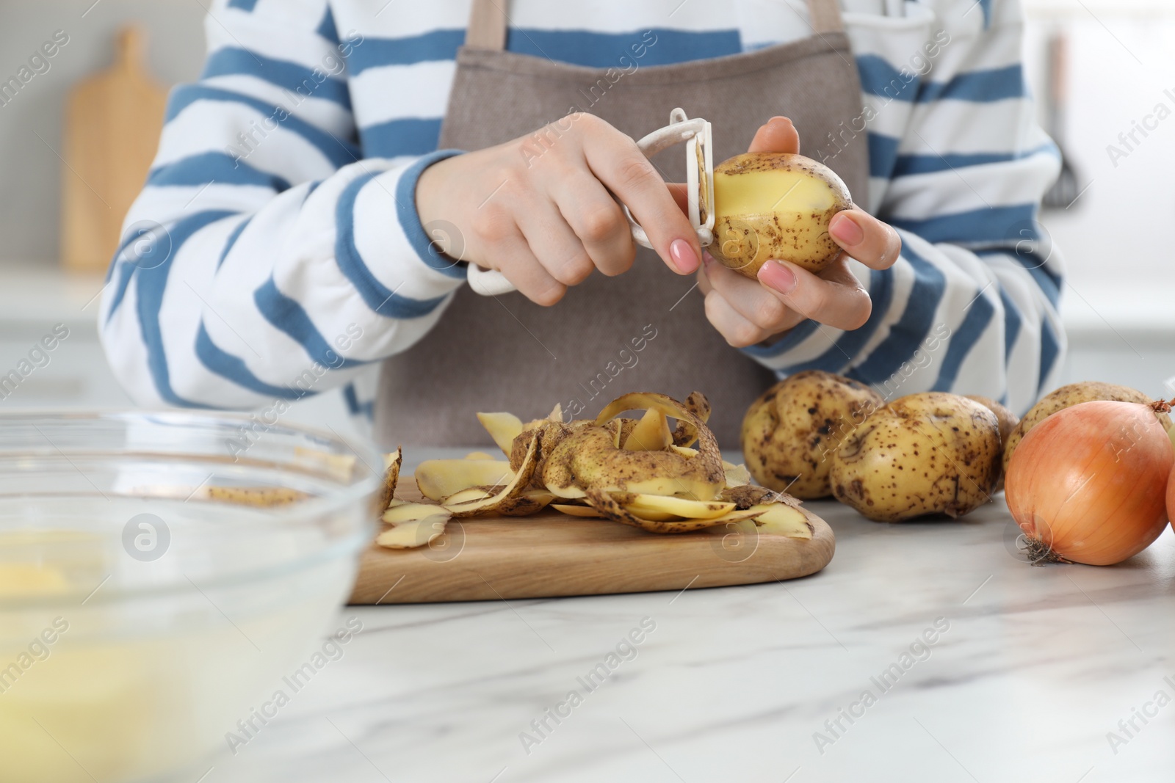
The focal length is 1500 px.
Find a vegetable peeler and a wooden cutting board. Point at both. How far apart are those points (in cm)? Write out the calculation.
Vegetable peeler: pixel (693, 190), depth ≈ 77.6 cm
Wooden cutting board: pixel (575, 560), depth ≈ 71.2 cm
Offset across the image ≈ 19.5 cm
Depth offset = 77.6 - 71.2 = 6.4 cm
Total distance = sqrt(offset across the image^2 + depth offset^2) = sqrt(19.5^2 + 6.4^2) = 20.5 cm
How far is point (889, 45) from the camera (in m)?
1.161
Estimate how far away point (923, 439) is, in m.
0.810
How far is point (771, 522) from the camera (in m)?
0.758
